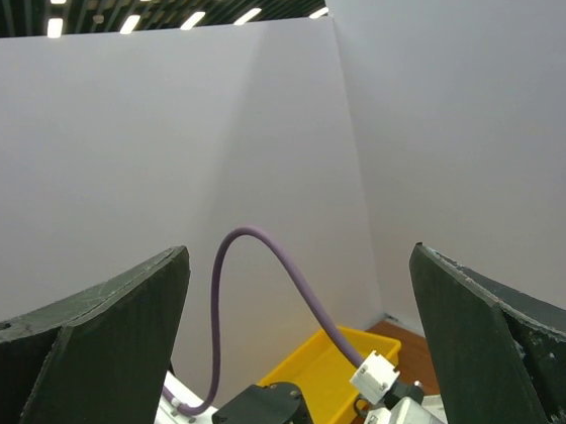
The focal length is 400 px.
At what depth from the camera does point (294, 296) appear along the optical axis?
110.5 centimetres

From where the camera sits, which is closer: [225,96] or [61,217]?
[61,217]

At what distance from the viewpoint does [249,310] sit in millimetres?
1034

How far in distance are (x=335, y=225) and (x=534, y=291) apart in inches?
20.95

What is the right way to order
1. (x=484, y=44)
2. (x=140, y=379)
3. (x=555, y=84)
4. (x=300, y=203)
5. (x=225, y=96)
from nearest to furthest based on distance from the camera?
(x=140, y=379) < (x=555, y=84) < (x=484, y=44) < (x=225, y=96) < (x=300, y=203)

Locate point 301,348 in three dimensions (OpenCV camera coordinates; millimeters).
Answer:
(52, 374, 1090)

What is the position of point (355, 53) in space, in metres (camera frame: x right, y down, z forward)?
(0.196, -0.432, 1.062)

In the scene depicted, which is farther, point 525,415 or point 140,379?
point 140,379

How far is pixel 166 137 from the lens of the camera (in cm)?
89.4

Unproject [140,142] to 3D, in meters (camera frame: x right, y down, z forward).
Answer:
(-0.305, -0.149, 0.867)

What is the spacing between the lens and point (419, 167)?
3.252 ft

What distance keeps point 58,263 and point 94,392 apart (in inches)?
32.75

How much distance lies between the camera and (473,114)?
2.721 feet

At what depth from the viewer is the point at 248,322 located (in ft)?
3.397

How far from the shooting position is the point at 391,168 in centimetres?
107.5

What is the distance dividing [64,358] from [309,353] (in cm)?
110.3

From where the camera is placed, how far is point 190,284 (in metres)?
0.947

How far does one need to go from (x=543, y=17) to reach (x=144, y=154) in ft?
2.680

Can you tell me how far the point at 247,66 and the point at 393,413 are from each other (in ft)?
3.018

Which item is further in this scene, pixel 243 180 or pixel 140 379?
pixel 243 180

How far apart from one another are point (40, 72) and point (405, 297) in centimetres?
106.3

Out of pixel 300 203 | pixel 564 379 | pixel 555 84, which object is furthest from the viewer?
pixel 300 203

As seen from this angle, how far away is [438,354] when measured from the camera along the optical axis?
4.64 inches
